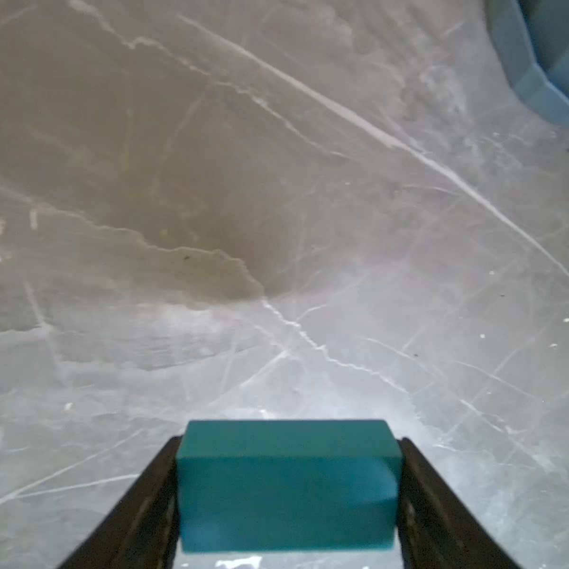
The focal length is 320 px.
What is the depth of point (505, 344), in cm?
18.8
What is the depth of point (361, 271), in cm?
17.3
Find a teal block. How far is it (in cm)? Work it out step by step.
Position in the image: (282, 484)
Edge pixels: (179, 486), (398, 485)
Apparent size = √((398 − 179)² + (486 − 485)²) = 219 px
Real size ≈ 5.6 cm
Distance = focal length × real size ÷ apparent size = 320 × 5.6 ÷ 219 = 8.2 cm
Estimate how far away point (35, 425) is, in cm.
15.4
